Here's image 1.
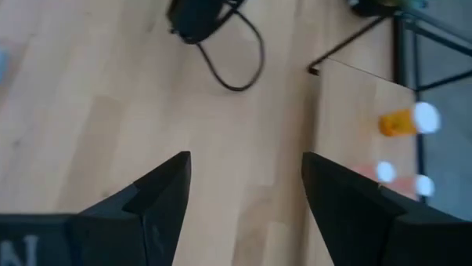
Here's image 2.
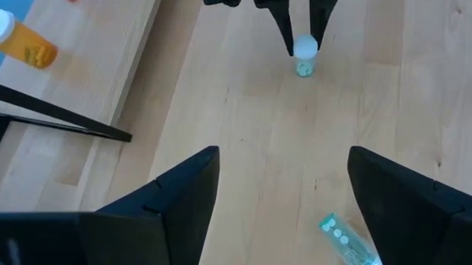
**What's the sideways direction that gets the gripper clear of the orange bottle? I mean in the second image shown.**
right

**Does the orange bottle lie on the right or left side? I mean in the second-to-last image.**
right

